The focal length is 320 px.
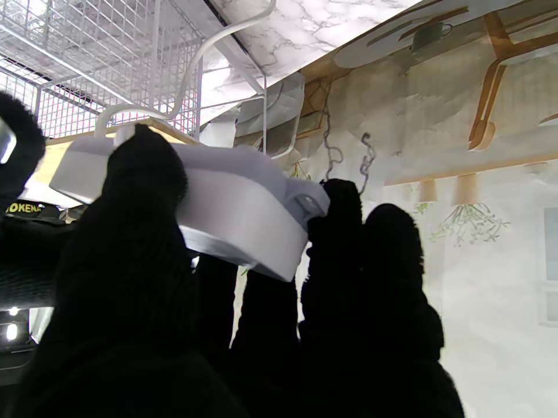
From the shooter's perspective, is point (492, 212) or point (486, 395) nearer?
point (486, 395)

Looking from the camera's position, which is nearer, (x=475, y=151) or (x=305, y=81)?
(x=475, y=151)

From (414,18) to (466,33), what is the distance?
136mm

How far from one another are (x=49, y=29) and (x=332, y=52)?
652 mm

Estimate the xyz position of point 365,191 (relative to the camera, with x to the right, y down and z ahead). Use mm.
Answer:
(171, -34, 646)

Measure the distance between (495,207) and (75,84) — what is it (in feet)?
2.285

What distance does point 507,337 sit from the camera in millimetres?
426

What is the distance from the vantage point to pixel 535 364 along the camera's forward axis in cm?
39.9

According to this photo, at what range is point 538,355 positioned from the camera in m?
0.400

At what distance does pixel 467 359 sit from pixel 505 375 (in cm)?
4.5

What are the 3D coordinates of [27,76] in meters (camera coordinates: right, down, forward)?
(-0.404, -0.213, 0.487)

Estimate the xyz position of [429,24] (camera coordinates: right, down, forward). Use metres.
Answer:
(0.301, -0.372, 0.674)

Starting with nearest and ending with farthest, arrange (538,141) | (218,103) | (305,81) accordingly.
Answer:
1. (538,141)
2. (218,103)
3. (305,81)

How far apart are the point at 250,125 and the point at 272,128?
0.388 feet

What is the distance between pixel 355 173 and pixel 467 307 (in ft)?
1.055

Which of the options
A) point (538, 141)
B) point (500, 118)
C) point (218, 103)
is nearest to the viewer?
point (538, 141)

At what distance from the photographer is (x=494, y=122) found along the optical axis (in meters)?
0.518

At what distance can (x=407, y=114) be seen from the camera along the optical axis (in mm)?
635

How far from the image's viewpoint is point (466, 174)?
1.712 ft

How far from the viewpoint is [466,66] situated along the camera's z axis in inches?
22.99

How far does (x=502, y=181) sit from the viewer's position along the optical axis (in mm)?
484

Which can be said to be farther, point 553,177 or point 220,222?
point 553,177

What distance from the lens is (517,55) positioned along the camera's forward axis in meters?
0.529
